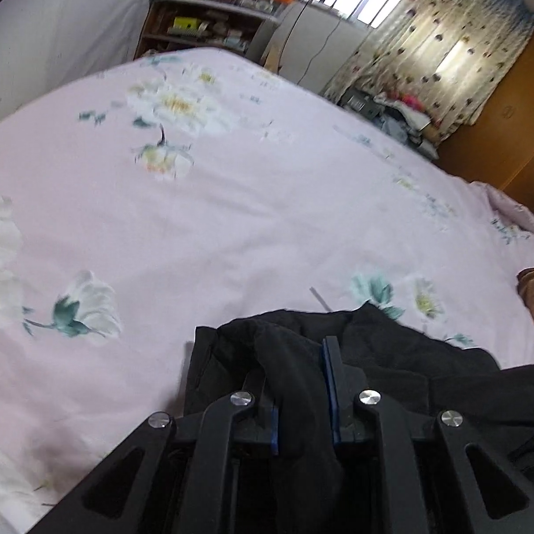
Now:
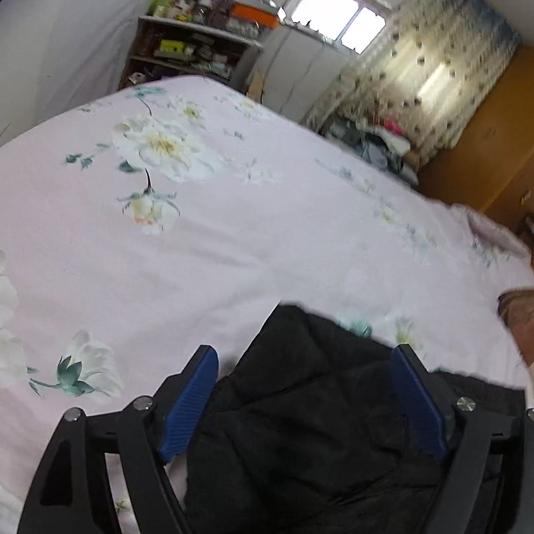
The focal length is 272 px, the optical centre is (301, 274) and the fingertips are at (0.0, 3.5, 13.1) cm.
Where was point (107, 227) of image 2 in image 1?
[118, 175]
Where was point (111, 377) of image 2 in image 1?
[109, 318]
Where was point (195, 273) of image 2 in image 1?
[208, 218]
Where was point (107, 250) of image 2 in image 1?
[117, 195]
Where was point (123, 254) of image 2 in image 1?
[133, 199]
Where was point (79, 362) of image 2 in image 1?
[76, 302]
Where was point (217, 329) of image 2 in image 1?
[228, 273]
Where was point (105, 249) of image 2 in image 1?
[115, 194]
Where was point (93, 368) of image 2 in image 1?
[91, 307]
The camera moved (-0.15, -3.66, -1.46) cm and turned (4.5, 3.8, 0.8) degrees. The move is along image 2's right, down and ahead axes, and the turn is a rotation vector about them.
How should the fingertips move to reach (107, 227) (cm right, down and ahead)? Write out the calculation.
In image 1: (118, 175)
Lens distortion: too large to triangulate
Depth by eye ≈ 24.3 cm
Right of the camera ≈ -21.8 cm
Down from the camera ≈ -5.3 cm
From the fingertips = (right, down, depth) - fingertips = (-21.8, -5.3, 24.3) - (0.0, 3.5, 13.1) = (-21.8, -8.8, 11.2) cm
If I closed now, would that point be between the fingertips? no
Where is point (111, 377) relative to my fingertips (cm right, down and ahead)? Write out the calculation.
In image 1: (109, 318)
Lens distortion: too large to triangulate
Depth by eye ≈ 17.3 cm
Right of the camera ≈ -15.9 cm
Down from the camera ≈ 8.5 cm
From the fingertips = (right, down, depth) - fingertips = (-15.9, 8.5, 17.3) - (0.0, 3.5, 13.1) = (-15.9, 5.0, 4.2) cm
If I closed now, would that point be between the fingertips? no
